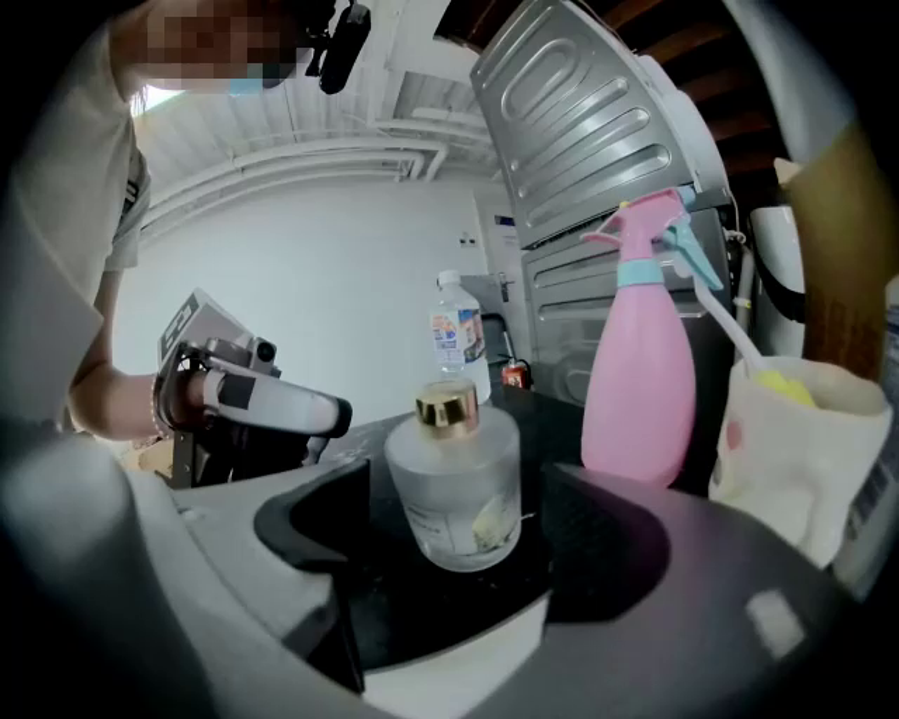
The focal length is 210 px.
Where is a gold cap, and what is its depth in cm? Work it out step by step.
Position in the image: (444, 405)
Edge pixels: (418, 412), (476, 406)
Apparent span = sqrt((476 - 418)^2 + (412 - 406)^2) = 58 px
Physical span ≈ 2.6 cm
Distance = focal length * physical span / apparent span = 210 * 2.6 / 58 = 9.4 cm
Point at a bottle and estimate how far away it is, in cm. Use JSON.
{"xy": [451, 455], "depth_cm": 8.5}
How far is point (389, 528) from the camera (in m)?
0.12
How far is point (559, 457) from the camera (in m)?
0.17
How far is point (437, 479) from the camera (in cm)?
7.7
